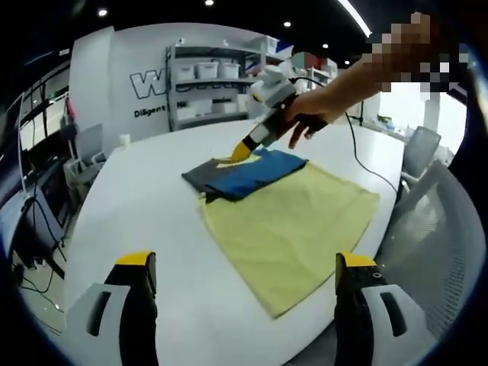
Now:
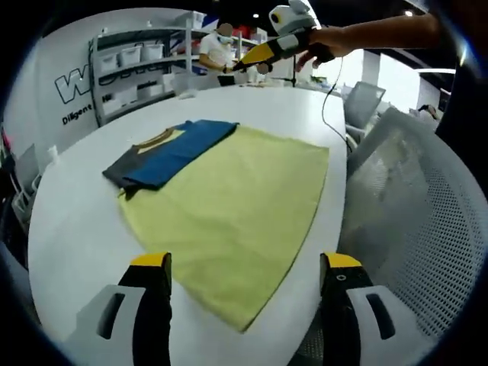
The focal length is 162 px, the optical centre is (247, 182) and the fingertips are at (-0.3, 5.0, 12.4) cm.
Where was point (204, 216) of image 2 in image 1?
[270, 230]
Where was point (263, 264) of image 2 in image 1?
[306, 274]
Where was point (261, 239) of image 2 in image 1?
[309, 256]
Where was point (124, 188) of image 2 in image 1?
[205, 193]
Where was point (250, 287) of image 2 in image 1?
[292, 288]
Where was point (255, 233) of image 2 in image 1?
[305, 251]
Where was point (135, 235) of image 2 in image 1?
[211, 234]
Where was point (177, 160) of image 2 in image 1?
[253, 181]
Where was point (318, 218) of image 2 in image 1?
[356, 250]
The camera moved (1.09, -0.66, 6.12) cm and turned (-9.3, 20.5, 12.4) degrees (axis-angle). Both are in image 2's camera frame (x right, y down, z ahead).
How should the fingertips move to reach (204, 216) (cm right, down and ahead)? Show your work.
Match in image 1: (270, 230)
Lens distortion: too large to triangulate
Depth ≈ 19.0 cm
Right of the camera ≈ -5.2 cm
Down from the camera ≈ 4.1 cm
Offset = (right, down, depth) - fingertips = (-5.2, 4.1, 19.0) - (-0.3, 5.0, 12.4) = (-4.9, -0.9, 6.6) cm
Between the fingers? no
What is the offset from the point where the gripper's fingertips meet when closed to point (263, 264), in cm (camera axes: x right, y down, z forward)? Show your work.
Match in image 1: (306, 274)
Lens distortion: too large to triangulate
Depth ≈ 14.4 cm
Right of the camera ≈ 1.6 cm
Down from the camera ≈ 8.1 cm
Offset = (right, down, depth) - fingertips = (1.6, 8.1, 14.4) - (-0.3, 5.0, 12.4) = (1.9, 3.1, 2.0) cm
Between the fingers? no
